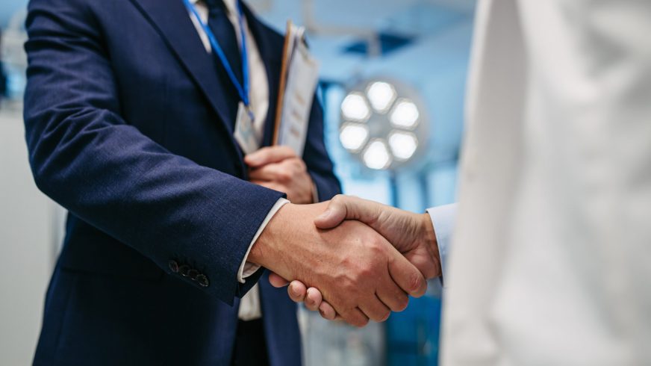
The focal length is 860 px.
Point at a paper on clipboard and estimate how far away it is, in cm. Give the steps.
Pixel: (296, 92)
Edge pixels: (293, 149), (300, 28)
Size in pixels = √((300 - 293)² + (149 - 28)²) = 121 px
Physical size ≈ 18.9 cm
Depth = focal length × physical size / size in pixels = 860 × 18.9 / 121 = 134.3 cm
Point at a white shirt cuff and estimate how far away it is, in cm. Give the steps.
Pixel: (250, 266)
Edge pixels: (240, 282), (279, 199)
Size in pixels = √((279 - 240)² + (282 - 199)²) = 92 px
Physical size ≈ 11.3 cm
Depth = focal length × physical size / size in pixels = 860 × 11.3 / 92 = 105.6 cm
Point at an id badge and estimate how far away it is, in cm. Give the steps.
Pixel: (245, 130)
Edge pixels: (240, 101), (249, 153)
Size in pixels = √((249 - 240)² + (153 - 101)²) = 53 px
Physical size ≈ 7.5 cm
Depth = focal length × physical size / size in pixels = 860 × 7.5 / 53 = 121.7 cm
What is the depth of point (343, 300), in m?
1.107
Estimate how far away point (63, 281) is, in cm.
112.5
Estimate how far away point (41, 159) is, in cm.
108.5
